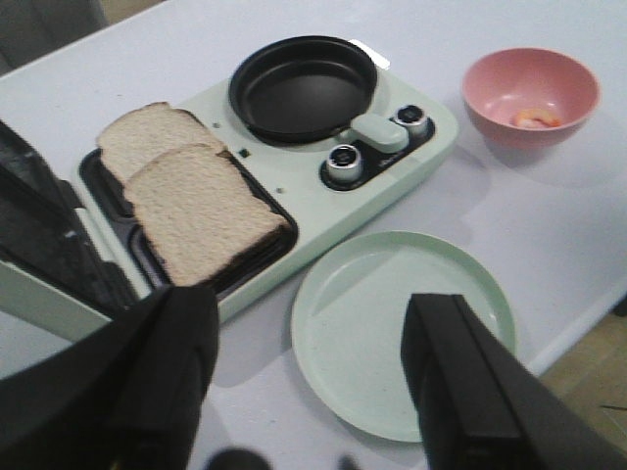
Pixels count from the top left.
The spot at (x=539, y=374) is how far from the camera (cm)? 38.6 cm.
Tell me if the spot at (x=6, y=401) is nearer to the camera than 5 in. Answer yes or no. Yes.
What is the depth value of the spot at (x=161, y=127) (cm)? 52.7 cm.
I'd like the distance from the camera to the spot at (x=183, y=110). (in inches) 21.6 in.
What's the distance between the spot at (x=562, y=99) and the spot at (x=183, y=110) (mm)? 422 mm.
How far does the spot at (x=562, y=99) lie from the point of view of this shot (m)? 0.532 m.
